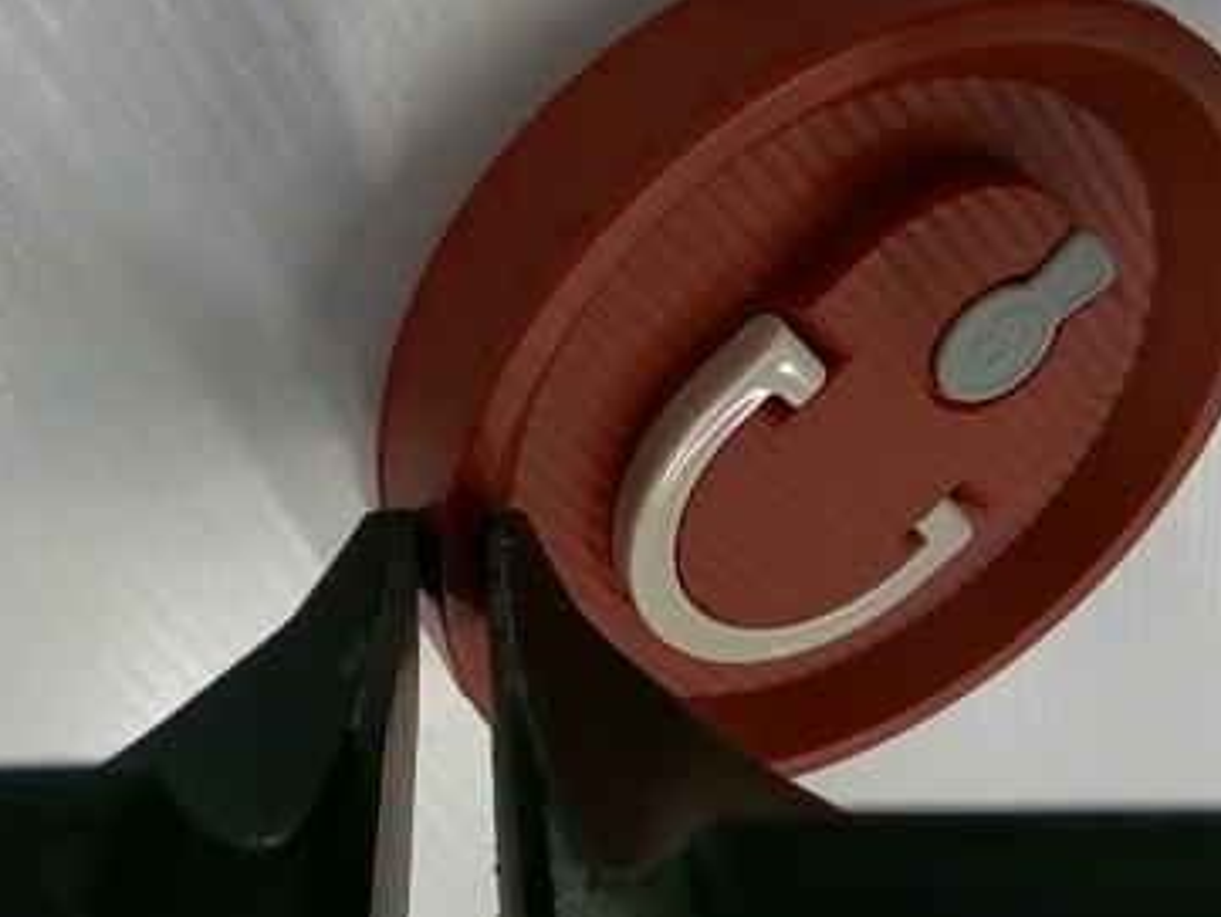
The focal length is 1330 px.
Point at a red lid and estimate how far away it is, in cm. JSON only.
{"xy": [843, 319], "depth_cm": 14.6}
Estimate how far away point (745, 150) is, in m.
0.125
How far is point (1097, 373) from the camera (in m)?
0.171
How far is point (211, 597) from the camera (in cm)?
17.1
